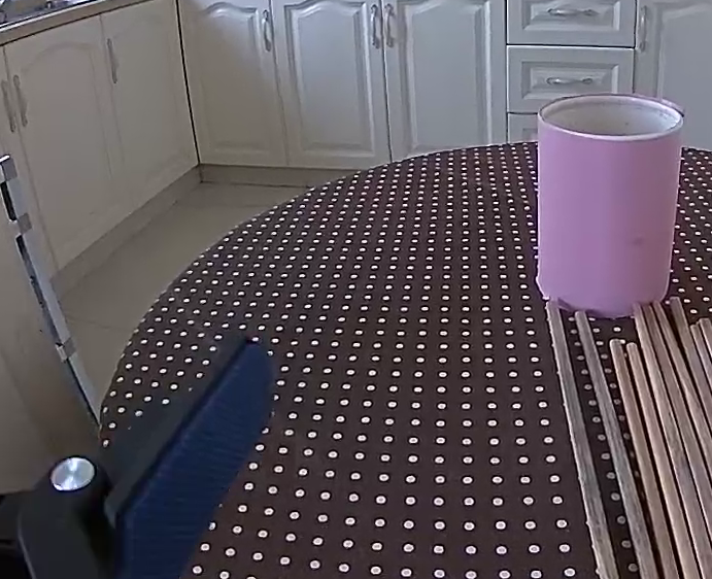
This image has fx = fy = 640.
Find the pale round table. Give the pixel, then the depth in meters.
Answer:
I don't see a pale round table.
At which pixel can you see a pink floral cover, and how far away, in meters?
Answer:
I can't tell, because I don't see any pink floral cover.
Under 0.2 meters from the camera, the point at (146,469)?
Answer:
Yes
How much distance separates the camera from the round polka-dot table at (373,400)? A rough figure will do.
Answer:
Around 0.3 meters.
